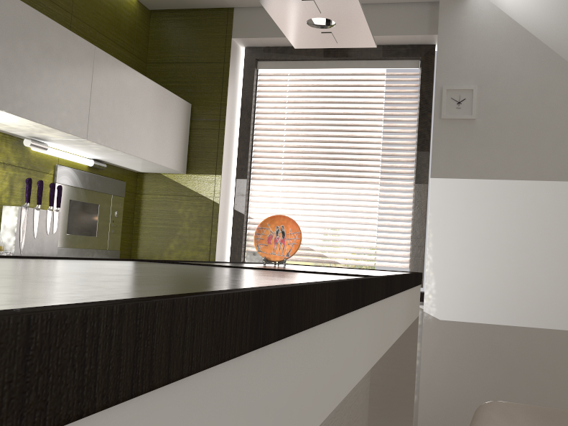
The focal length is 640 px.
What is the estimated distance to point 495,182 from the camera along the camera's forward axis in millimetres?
3328

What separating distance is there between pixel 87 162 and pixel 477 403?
2.41 m

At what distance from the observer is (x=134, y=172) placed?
399 centimetres

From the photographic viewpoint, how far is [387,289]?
5.04 ft

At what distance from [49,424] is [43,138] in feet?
9.41

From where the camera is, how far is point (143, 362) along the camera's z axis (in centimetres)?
37

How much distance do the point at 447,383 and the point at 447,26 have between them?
6.32 feet

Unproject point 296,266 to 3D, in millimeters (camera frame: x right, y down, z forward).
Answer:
(48, 207, 2448)

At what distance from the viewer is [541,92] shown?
330 cm

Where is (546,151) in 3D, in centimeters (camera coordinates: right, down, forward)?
(137, -32, 327)

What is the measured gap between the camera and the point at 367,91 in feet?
12.7

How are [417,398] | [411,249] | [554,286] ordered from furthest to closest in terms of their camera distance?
[411,249] → [417,398] → [554,286]

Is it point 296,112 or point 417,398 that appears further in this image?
point 296,112

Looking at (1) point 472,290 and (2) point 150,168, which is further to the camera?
(2) point 150,168

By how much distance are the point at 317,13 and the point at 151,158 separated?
1.63m

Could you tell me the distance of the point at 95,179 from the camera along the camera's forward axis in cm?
356

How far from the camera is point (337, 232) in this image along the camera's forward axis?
3851 millimetres

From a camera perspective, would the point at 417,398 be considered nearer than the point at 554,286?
No

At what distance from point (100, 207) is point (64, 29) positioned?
1.17 metres

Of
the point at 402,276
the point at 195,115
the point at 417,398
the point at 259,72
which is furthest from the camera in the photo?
the point at 259,72

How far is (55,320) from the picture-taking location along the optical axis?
0.94 ft

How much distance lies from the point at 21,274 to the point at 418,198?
3224 millimetres

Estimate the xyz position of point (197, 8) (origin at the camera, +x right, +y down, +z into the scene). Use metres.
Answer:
(-0.54, -1.27, 4.01)
